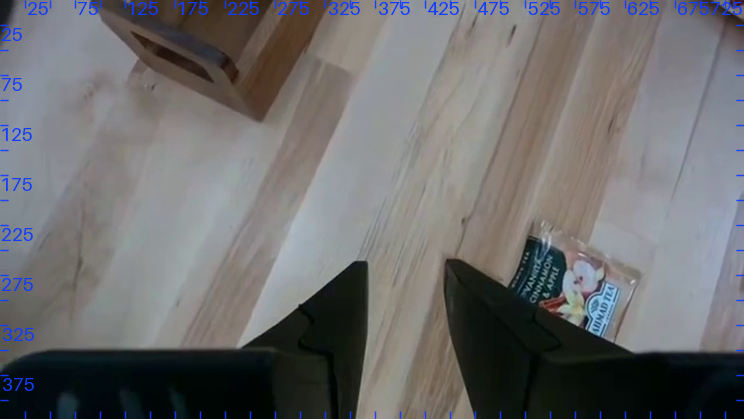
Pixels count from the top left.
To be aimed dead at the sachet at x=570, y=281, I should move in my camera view down.
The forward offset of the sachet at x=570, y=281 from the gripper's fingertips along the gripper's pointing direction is 105 mm.
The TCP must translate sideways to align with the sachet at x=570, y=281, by 109 mm to the right.
